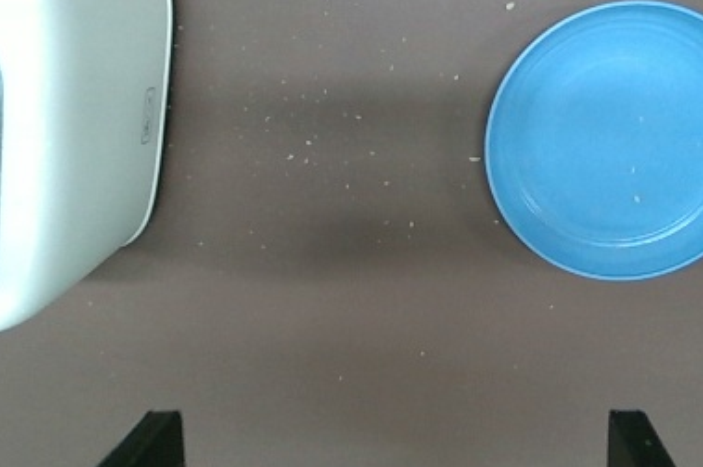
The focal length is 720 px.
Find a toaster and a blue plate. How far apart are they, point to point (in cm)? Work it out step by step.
Toaster: at (26, 12), depth: about 33.5 cm
Blue plate: at (629, 147), depth: about 51.3 cm
Offset in the image plane: about 33.4 cm
Depth offset = 51.3 - 33.5 = 17.8 cm
Straight-line distance = sqrt(offset in the image plane^2 + depth offset^2) = sqrt(33.4^2 + 17.8^2) = 37.8 cm
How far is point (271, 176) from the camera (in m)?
0.523
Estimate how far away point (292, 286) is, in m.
0.546
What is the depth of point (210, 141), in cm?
51.7
